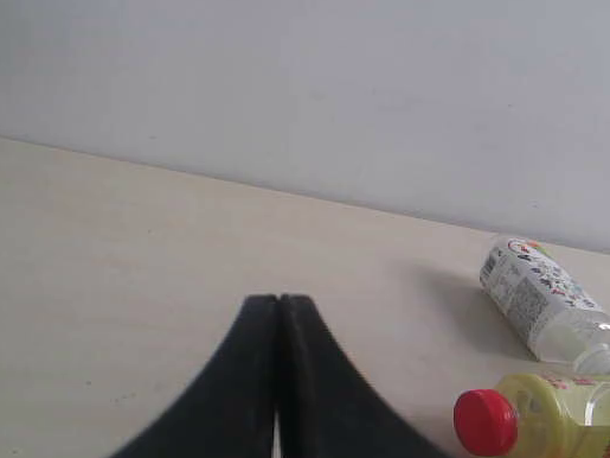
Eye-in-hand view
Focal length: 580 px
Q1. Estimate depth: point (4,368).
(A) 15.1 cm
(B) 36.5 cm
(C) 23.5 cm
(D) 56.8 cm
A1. (B)

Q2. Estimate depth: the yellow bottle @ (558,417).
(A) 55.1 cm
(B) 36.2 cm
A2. (B)

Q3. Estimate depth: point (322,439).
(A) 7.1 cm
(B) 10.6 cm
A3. (A)

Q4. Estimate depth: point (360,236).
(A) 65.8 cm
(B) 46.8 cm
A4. (A)

